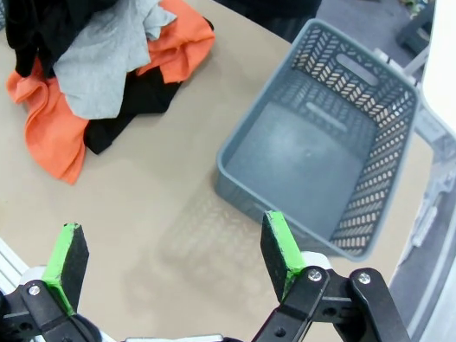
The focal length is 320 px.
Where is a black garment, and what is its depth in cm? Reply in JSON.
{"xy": [148, 95], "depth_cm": 48.6}
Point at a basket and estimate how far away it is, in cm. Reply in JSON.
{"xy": [315, 153], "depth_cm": 49.2}
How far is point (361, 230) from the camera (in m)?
0.37
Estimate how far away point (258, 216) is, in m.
0.42
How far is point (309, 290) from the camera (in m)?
0.09
